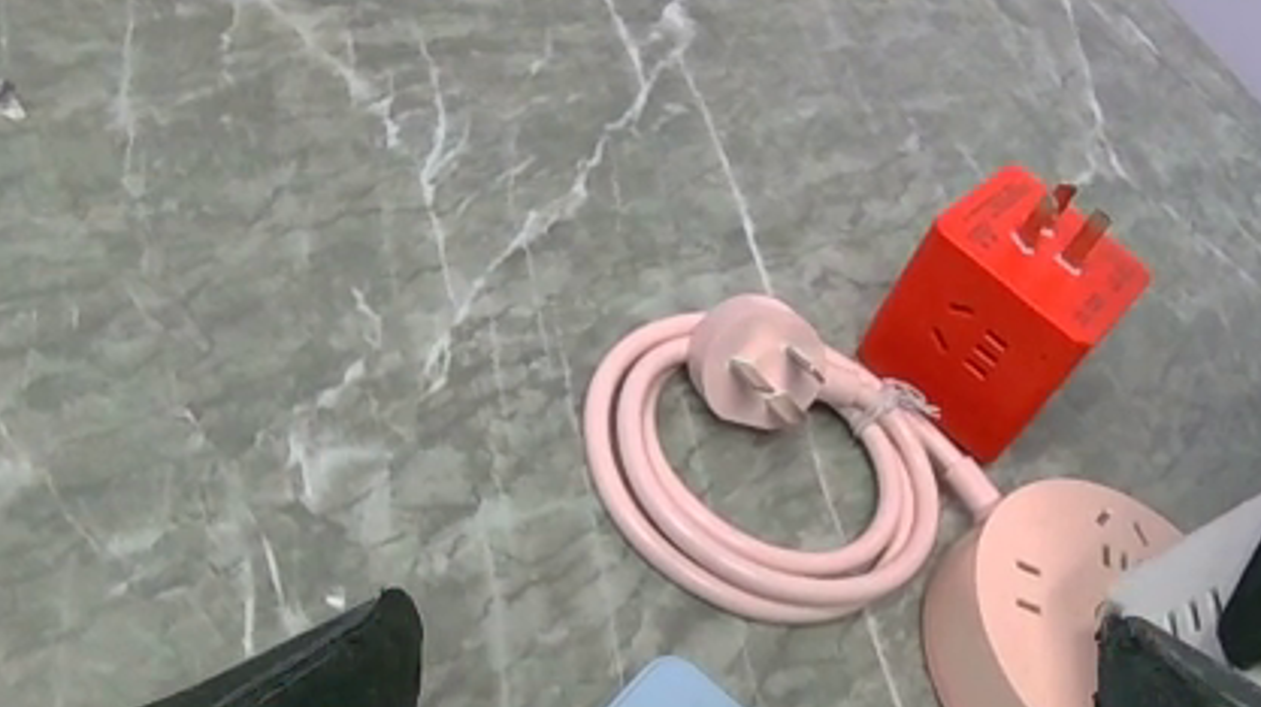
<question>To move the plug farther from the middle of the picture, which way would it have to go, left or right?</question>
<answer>right</answer>
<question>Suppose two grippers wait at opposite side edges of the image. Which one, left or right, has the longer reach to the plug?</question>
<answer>left</answer>
